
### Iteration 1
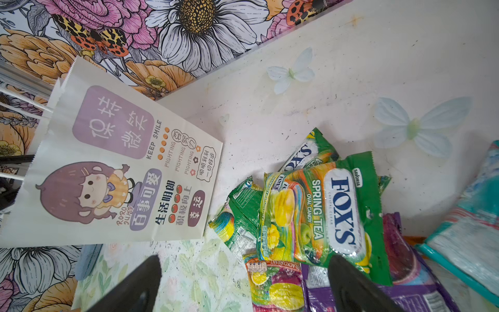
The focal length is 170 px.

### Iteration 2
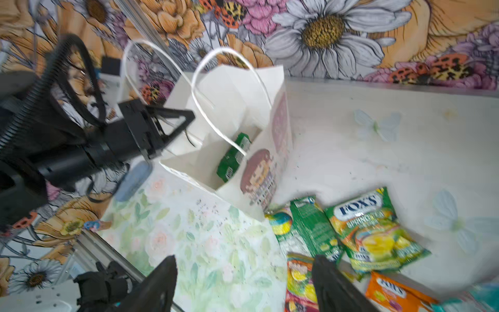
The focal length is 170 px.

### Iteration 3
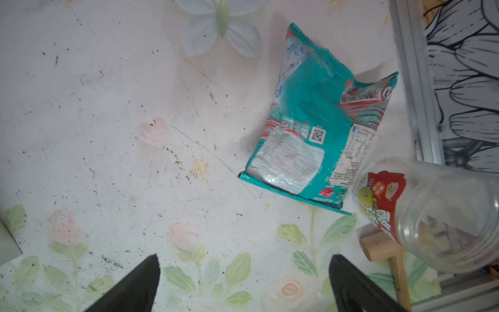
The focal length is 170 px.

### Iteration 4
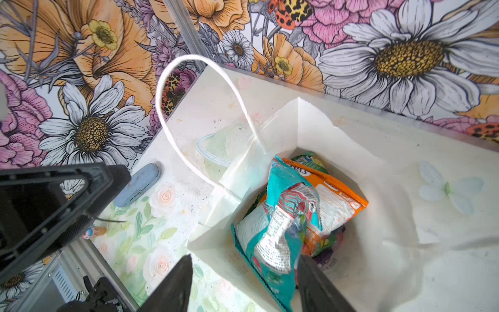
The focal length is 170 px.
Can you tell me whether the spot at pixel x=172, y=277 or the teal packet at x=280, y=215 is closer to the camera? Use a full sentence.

Between the spot at pixel x=172, y=277 and the teal packet at x=280, y=215, the one closer to the camera is the spot at pixel x=172, y=277.

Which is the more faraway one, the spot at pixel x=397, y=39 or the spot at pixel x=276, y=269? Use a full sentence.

Out of the spot at pixel x=397, y=39 and the spot at pixel x=276, y=269, the one further from the camera is the spot at pixel x=397, y=39.

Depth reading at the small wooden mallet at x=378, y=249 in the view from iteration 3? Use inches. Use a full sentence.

In camera coordinates, the small wooden mallet at x=378, y=249 in the view from iteration 3 has a depth of 8.2 inches.

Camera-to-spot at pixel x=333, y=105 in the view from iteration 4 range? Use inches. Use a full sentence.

The spot at pixel x=333, y=105 in the view from iteration 4 appears at a camera distance of 19.2 inches.

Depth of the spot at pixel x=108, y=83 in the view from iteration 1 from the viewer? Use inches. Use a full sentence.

Relative to the camera, the spot at pixel x=108, y=83 in the view from iteration 1 sits at a depth of 8.6 inches.

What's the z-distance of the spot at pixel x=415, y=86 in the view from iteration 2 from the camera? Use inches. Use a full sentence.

Relative to the camera, the spot at pixel x=415, y=86 in the view from iteration 2 sits at a depth of 18.1 inches.

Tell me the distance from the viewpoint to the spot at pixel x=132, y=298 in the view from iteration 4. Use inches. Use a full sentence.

The z-distance from the camera to the spot at pixel x=132, y=298 in the view from iteration 4 is 17.8 inches.

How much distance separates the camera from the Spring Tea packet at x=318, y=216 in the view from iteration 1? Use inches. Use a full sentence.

The picture puts the Spring Tea packet at x=318, y=216 in the view from iteration 1 at a depth of 8.7 inches.

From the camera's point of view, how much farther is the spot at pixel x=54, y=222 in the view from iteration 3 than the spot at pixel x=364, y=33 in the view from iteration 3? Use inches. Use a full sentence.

From the viewpoint, the spot at pixel x=54, y=222 in the view from iteration 3 is farther than the spot at pixel x=364, y=33 in the view from iteration 3 by approximately 1.6 inches.

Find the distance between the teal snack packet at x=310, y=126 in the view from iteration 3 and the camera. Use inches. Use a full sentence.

The teal snack packet at x=310, y=126 in the view from iteration 3 sits 6.2 inches from the camera.

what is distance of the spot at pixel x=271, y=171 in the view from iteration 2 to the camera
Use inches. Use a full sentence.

The depth at the spot at pixel x=271, y=171 in the view from iteration 2 is 13.3 inches.

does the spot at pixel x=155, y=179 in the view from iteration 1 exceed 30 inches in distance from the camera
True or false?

False

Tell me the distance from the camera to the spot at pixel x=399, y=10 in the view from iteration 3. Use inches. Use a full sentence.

The picture puts the spot at pixel x=399, y=10 in the view from iteration 3 at a depth of 7.2 inches.

